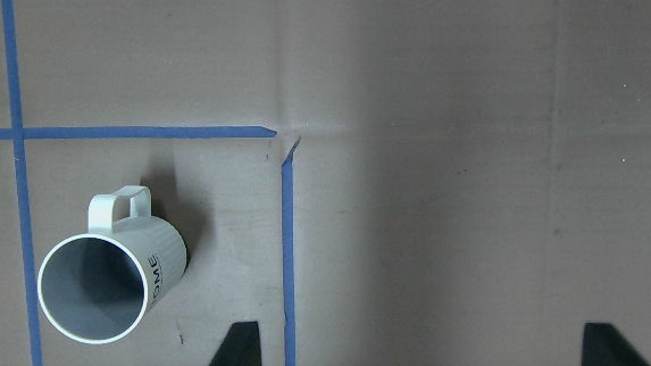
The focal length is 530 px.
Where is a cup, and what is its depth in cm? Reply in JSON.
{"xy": [105, 275], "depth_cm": 47.0}
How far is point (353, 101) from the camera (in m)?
0.466
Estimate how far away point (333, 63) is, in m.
0.461
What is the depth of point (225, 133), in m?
0.469
